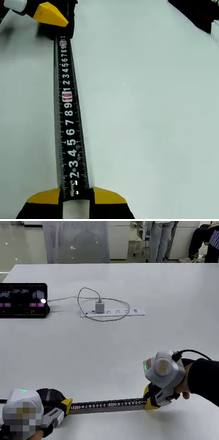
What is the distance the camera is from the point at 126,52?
21.4 centimetres

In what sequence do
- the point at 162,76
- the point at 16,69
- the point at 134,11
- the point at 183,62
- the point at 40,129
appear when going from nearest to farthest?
1. the point at 40,129
2. the point at 16,69
3. the point at 162,76
4. the point at 183,62
5. the point at 134,11

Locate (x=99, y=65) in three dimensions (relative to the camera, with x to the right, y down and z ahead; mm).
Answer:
(-11, -59, 191)

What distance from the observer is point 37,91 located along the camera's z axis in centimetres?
15.6

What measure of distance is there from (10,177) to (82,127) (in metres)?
0.088

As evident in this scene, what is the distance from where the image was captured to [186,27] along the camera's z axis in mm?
332

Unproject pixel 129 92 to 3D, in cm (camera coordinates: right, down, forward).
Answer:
(2.4, -2.1, 17.9)

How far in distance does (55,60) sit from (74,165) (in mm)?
134

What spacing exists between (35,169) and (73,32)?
205 mm

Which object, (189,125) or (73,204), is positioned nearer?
(73,204)

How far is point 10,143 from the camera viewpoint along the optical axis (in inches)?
4.83

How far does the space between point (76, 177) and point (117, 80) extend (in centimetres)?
12.3

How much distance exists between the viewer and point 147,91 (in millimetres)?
186

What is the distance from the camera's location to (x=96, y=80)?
17.8cm

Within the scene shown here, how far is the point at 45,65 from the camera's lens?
17.6 cm

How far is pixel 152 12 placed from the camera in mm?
322

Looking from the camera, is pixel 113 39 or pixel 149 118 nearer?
pixel 149 118

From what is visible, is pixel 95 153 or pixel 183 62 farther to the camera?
pixel 183 62

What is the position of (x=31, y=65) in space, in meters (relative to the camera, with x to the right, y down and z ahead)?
(-0.102, -0.061, 0.172)

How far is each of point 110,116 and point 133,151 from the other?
45mm

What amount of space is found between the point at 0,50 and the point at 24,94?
11.3 cm

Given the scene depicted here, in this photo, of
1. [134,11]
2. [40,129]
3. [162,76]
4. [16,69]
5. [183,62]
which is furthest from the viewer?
[134,11]

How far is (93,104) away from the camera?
0.531ft
